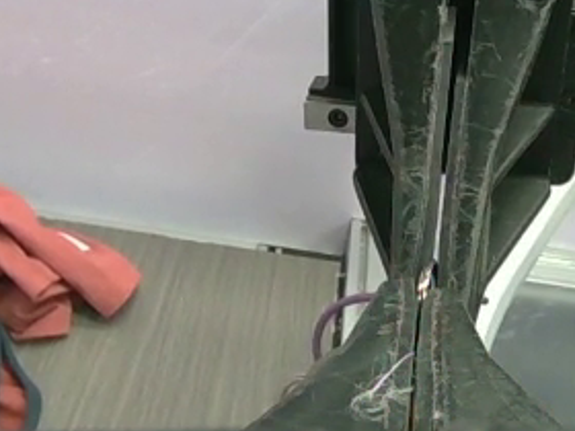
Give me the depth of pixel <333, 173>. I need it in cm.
Approximately 80.6 centimeters.

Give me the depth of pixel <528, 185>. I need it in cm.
Approximately 20.6 centimeters.

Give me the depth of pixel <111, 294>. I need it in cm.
Approximately 68.8 centimeters.

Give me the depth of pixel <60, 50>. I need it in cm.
Approximately 76.0 centimeters.

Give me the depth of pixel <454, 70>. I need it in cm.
Approximately 16.6 centimeters.

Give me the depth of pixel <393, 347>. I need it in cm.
Approximately 10.9 centimeters.

